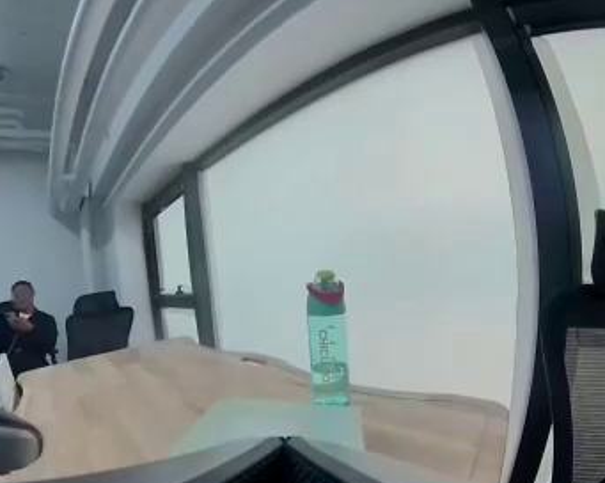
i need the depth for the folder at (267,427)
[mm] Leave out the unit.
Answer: 313
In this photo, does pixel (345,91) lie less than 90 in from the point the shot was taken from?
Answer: Yes.
